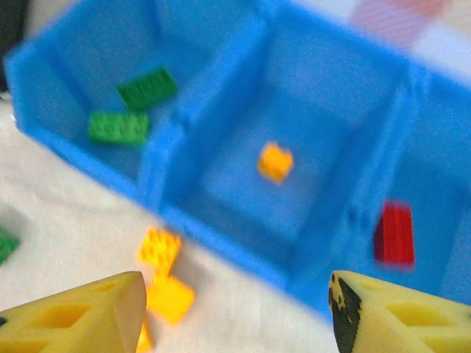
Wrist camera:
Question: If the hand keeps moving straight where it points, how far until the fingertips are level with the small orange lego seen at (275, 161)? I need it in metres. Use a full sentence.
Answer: Along the tool axis, the small orange lego seen at (275, 161) sits beyond the tool tip by 0.213 m.

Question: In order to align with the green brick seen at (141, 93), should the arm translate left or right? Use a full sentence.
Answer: Measured against the claw, the green brick seen at (141, 93) lies left.

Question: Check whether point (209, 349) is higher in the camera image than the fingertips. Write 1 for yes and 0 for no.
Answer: 0.

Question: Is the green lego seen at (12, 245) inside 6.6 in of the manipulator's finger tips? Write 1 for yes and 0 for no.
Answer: 0

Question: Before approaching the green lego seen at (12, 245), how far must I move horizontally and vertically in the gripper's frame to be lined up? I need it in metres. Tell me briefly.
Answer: It's 0.219 m left and 0.112 m down.

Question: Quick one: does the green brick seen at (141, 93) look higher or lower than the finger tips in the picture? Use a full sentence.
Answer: In the picture, the green brick seen at (141, 93) appears higher than the finger tips.

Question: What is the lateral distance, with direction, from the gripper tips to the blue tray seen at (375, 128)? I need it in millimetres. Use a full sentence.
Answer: The left/right displacement of the blue tray seen at (375, 128) relative to the tool tip is 128 mm right.

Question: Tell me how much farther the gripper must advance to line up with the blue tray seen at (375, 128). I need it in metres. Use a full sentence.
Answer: The approach-axis offset between the TCP and the blue tray seen at (375, 128) is 0.187 m.

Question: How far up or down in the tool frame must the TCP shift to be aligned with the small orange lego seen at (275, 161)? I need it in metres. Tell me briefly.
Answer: Move the gripper 0.047 m down.

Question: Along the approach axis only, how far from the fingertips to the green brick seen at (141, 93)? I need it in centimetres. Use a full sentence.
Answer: The remaining forward travel before the fingers are even with the green brick seen at (141, 93) is 27.6 cm.

